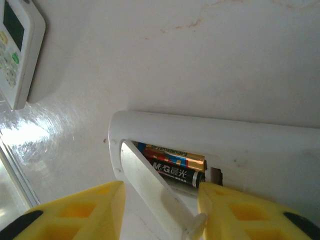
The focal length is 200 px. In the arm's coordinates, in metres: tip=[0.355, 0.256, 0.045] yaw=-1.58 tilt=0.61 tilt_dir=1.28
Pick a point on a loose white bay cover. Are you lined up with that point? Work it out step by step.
Loose white bay cover: pixel (150, 190)
Where the gripper would land if lowered vertically: (161, 190)
Error right in the picture ≈ -0.006 m
Error up in the picture ≈ -0.002 m
Picture right, in the arm's axes = (cos(yaw), sin(yaw)) = (cos(-1.58), sin(-1.58)) = (-0.009, -1.000)
Picture up, in the arm's axes = (-sin(yaw), cos(yaw)) = (1.000, -0.009)
Move = error right · picture right + error up · picture up = -0.006 · (-0.009, -1.000) + (-0.002) · (1.000, -0.009) = (-0.002, 0.006) m
New position = tip + move = (0.355, 0.256) + (-0.002, 0.006) = (0.353, 0.262) m
Length of the move = √((-0.002)² + 0.006²) = 0.006 m
Lined up (within 0.02 m)? 0.006 < 0.02, so yes
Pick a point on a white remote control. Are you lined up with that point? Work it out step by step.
White remote control: pixel (209, 135)
Where the gripper would land if lowered vertically: (161, 190)
Error right in the picture ≈ 0.017 m
Error up in the picture ≈ 0.028 m
Picture right, in the arm's axes = (cos(yaw), sin(yaw)) = (cos(-1.58), sin(-1.58)) = (-0.009, -1.000)
Picture up, in the arm's axes = (-sin(yaw), cos(yaw)) = (1.000, -0.009)
Move = error right · picture right + error up · picture up = 0.017 · (-0.009, -1.000) + 0.028 · (1.000, -0.009) = (0.028, -0.017) m
New position = tip + move = (0.355, 0.256) + (0.028, -0.017) = (0.383, 0.239) m
Length of the move = √(0.028² + (-0.017)²) = 0.033 m
Lined up (within 0.02 m)? 0.033 ≥ 0.02, so no
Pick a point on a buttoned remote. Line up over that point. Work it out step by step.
Buttoned remote: pixel (18, 45)
Where the gripper would land if lowered vertically: (161, 190)
Error right in the picture ≈ -0.170 m
Error up in the picture ≈ 0.071 m
Picture right, in the arm's axes = (cos(yaw), sin(yaw)) = (cos(-1.58), sin(-1.58)) = (-0.009, -1.000)
Picture up, in the arm's axes = (-sin(yaw), cos(yaw)) = (1.000, -0.009)
Move = error right · picture right + error up · picture up = -0.170 · (-0.009, -1.000) + 0.071 · (1.000, -0.009) = (0.073, 0.169) m
New position = tip + move = (0.355, 0.256) + (0.073, 0.169) = (0.428, 0.425) m
Length of the move = √(0.073² + 0.169²) = 0.184 m
Lined up to begin with (within 0.02 m)? 0.184 ≥ 0.02, so no
